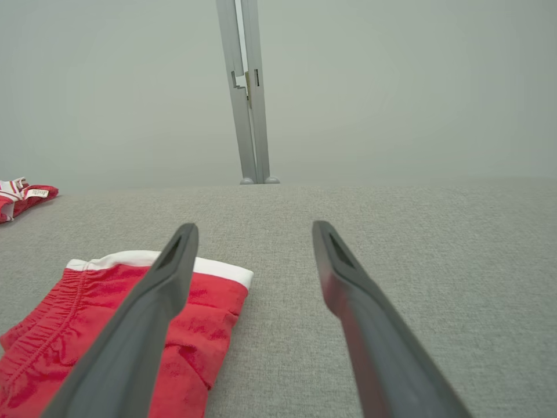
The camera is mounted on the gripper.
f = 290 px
Is point (297,119) more in the foreground than point (355,15)?
=> no
What's the z-distance of point (25,40) from the camera? A rough figure will do. Write numbers in words.
=> twenty-four inches
Estimate the camera's range to point (302,237). A rough figure will do. Write numbers in words.
=> twelve inches
Depth reading at point (442,248)? A rough figure will do. Write numbers in words.
=> twelve inches
Given point (165,377) and point (291,339), return the one farther from the camera.
=> point (291,339)
Compute the norm of the vector from point (355,15) to point (25,40). A rough figure will do. Write numbers in words.
=> thirty inches
